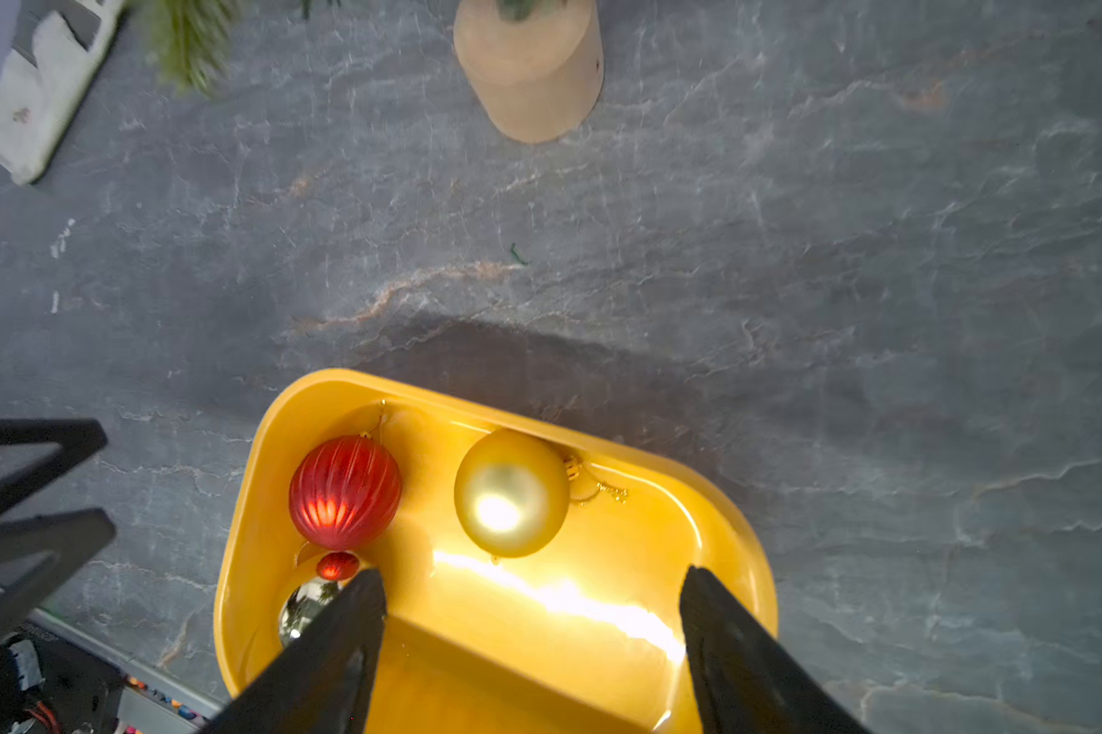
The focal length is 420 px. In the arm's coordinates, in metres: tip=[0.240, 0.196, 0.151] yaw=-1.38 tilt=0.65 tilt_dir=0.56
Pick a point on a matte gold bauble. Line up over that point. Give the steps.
Matte gold bauble: pixel (512, 476)
Going straight down, the gripper lands at: (599, 496)
Gap right in the image ≈ -0.034 m
Gap up in the image ≈ 0.015 m
Image right, in the arm's axes = (cos(yaw), sin(yaw)) = (cos(-1.38), sin(-1.38)) = (0.190, -0.982)
Image up, in the arm's axes = (-sin(yaw), cos(yaw)) = (0.982, 0.190)
Move = gap right × image right + gap up × image up = -0.034 × (0.190, -0.982) + 0.015 × (0.982, 0.190) = (0.008, 0.036) m
Target = tip + move = (0.240, 0.196) + (0.008, 0.036) = (0.248, 0.232) m
Length of the move = √(0.008² + 0.036²) = 0.037 m
Lined up to begin with (within 0.02 m)? 0.037 ≥ 0.02, so no
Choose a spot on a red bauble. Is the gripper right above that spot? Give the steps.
Red bauble: pixel (347, 482)
Going straight down, the gripper lands at: (599, 496)
Gap right in the image ≈ -0.124 m
Gap up in the image ≈ 0.009 m
Image right, in the arm's axes = (cos(yaw), sin(yaw)) = (cos(-1.38), sin(-1.38)) = (0.190, -0.982)
Image up, in the arm's axes = (-sin(yaw), cos(yaw)) = (0.982, 0.190)
Move = gap right × image right + gap up × image up = -0.124 × (0.190, -0.982) + 0.009 × (0.982, 0.190) = (-0.015, 0.123) m
Target = tip + move = (0.240, 0.196) + (-0.015, 0.123) = (0.225, 0.319) m
Length of the move = √((-0.015)² + 0.123²) = 0.124 m
Lined up (within 0.02 m)? 0.124 ≥ 0.02, so no
